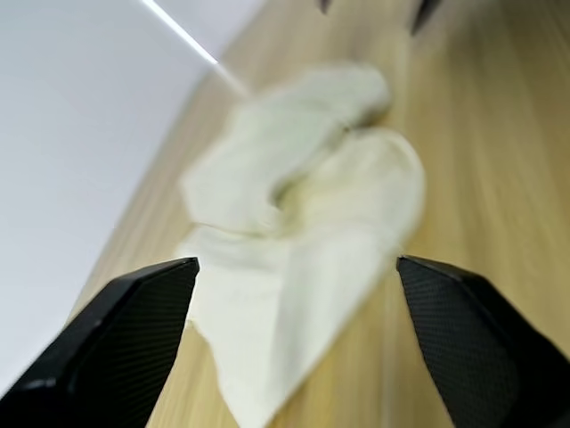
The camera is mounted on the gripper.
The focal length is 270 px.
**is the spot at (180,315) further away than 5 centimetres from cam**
Yes.

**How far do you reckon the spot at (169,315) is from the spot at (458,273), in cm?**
8.1 centimetres.

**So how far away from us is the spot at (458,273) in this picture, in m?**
0.070 metres.

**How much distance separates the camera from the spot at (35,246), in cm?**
54.0 centimetres.

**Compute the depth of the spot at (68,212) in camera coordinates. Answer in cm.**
58.7 centimetres.

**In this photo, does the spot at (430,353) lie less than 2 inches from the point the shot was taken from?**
No.

